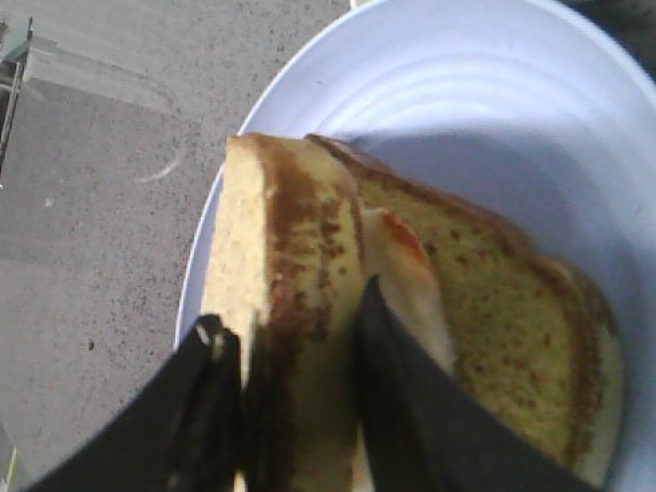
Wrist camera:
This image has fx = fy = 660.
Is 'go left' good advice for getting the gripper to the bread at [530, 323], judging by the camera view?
no
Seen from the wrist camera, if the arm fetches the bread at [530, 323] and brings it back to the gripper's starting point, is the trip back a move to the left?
yes
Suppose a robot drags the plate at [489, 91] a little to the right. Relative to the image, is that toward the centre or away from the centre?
away from the centre
